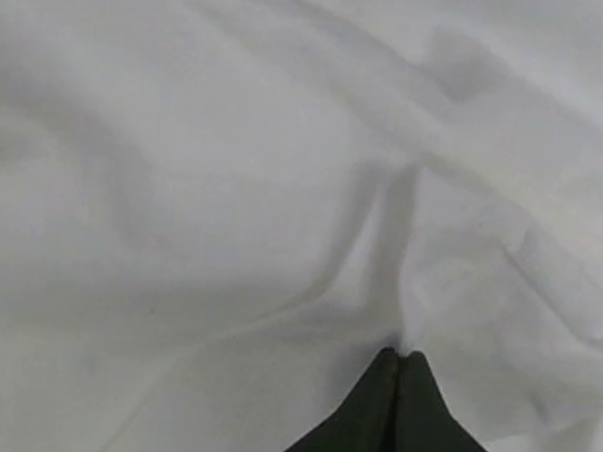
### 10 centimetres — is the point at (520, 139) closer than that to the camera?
no

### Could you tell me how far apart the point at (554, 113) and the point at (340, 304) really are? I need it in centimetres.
I'd say 6.0 centimetres.

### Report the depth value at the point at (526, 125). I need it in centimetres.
The camera is 15.9 centimetres from the point at (526, 125).

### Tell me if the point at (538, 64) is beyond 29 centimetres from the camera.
no

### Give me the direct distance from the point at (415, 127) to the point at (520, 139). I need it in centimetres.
I get 2.3 centimetres.

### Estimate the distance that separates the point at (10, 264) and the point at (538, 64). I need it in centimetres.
~11.3 centimetres

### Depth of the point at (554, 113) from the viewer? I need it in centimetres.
Depth: 15.9 centimetres.

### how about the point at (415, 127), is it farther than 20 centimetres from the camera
no

